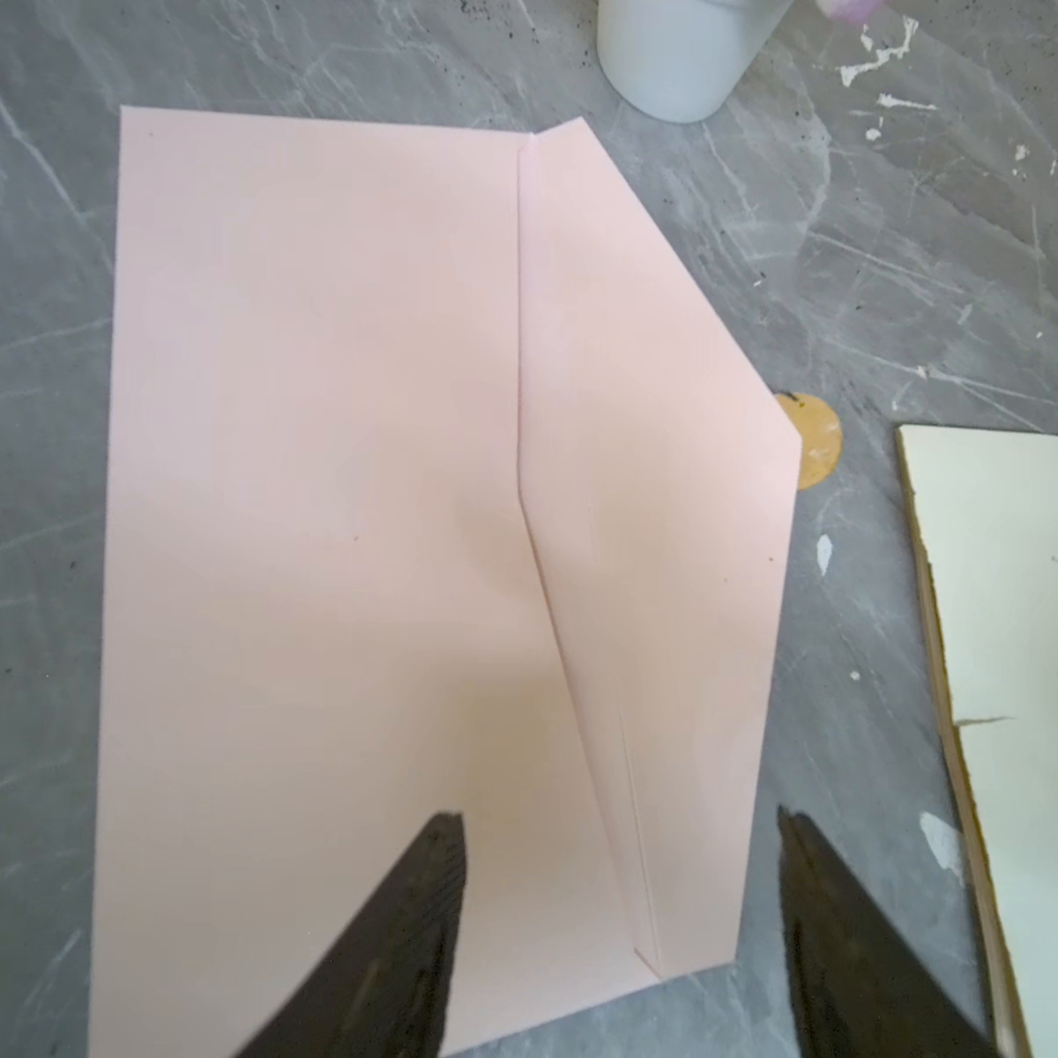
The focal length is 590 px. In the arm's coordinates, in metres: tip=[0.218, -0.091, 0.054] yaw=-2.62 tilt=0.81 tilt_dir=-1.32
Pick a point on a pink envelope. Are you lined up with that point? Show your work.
Pink envelope: at (450, 479)
Spot straight below the gripper: (557, 804)
Error right in the image ≈ -0.030 m
Error up in the image ≈ 0.074 m
Image right, in the arm's axes = (cos(yaw), sin(yaw)) = (cos(-2.62), sin(-2.62)) = (-0.867, -0.498)
Image up, in the arm's axes = (-sin(yaw), cos(yaw)) = (0.498, -0.867)
Move = error right * image right + error up * image up = -0.030 * (-0.867, -0.498) + 0.074 * (0.498, -0.867) = (0.063, -0.049) m
Target = tip + move = (0.218, -0.091) + (0.063, -0.049) = (0.281, -0.140) m
Distance to move = sqrt(0.063^2 + (-0.049)^2) = 0.080 m
Lined up (within 0.02 m)? 0.080 >= 0.02, so no
